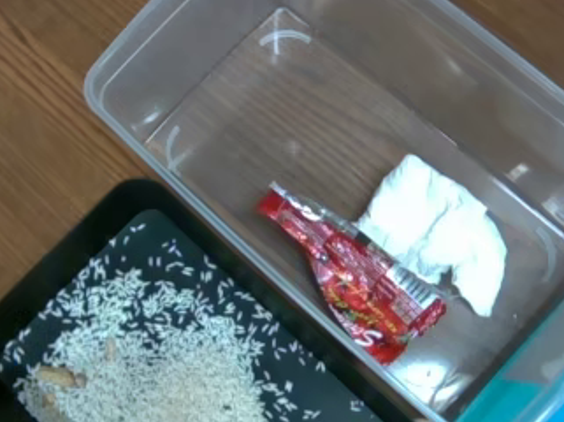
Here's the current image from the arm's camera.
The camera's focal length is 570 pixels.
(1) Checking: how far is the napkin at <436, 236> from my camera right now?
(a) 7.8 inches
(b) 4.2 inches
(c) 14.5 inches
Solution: c
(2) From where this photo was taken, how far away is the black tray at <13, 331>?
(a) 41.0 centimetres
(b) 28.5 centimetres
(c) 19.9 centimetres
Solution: a
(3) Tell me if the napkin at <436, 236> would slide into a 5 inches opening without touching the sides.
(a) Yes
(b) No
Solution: a
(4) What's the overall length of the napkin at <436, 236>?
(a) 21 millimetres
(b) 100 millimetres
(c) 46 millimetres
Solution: b
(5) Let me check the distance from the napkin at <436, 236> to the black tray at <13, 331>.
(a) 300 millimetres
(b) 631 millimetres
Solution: a
